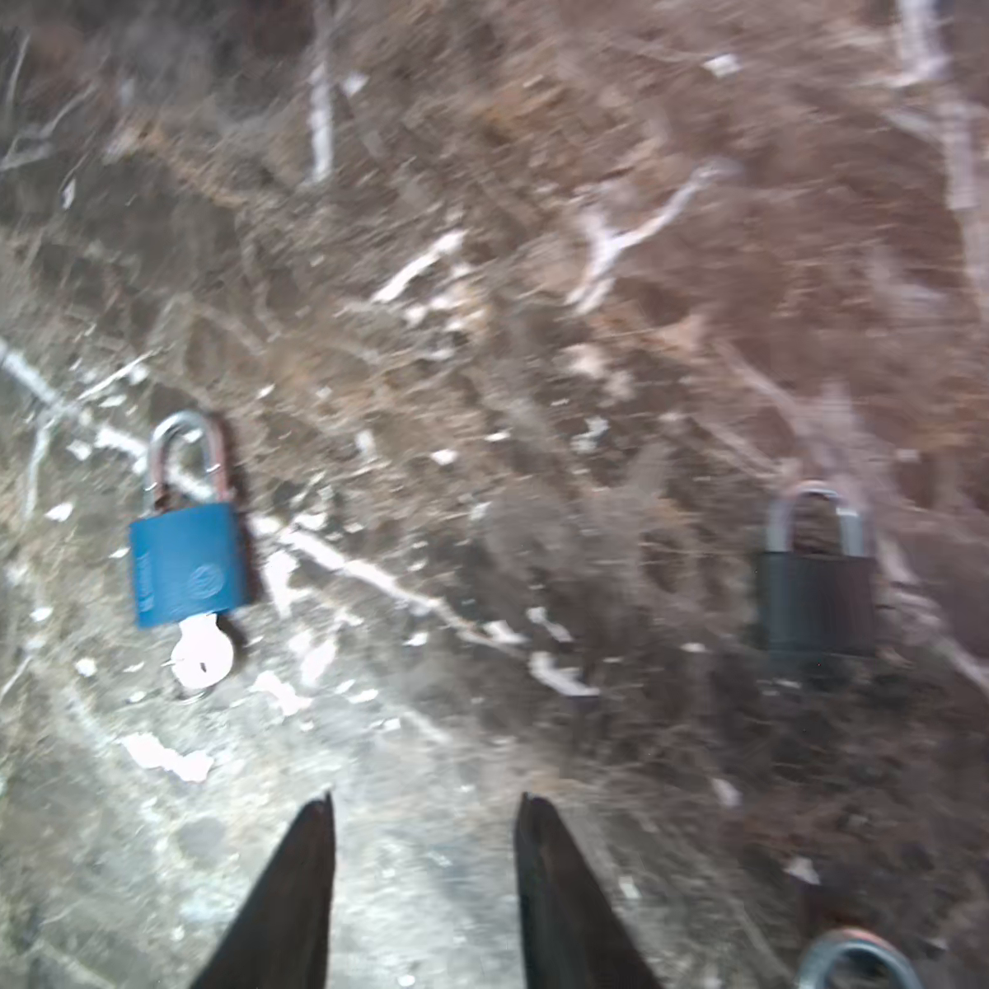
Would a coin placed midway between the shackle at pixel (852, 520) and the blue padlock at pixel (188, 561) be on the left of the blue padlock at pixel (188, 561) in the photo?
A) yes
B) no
B
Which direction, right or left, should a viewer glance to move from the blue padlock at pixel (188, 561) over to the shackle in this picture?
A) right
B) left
A
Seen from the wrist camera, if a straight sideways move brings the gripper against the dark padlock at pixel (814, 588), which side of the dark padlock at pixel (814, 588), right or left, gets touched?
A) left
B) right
A
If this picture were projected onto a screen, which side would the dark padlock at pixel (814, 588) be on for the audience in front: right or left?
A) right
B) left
A
